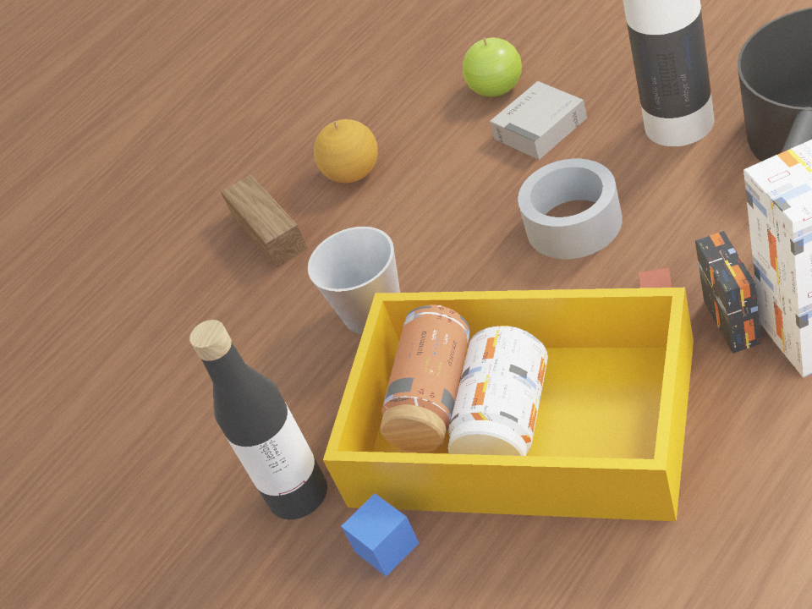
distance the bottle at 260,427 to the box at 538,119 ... 54.6 cm
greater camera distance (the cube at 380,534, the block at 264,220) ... The block
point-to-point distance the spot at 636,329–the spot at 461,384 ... 17.6 cm
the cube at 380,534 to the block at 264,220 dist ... 46.7 cm
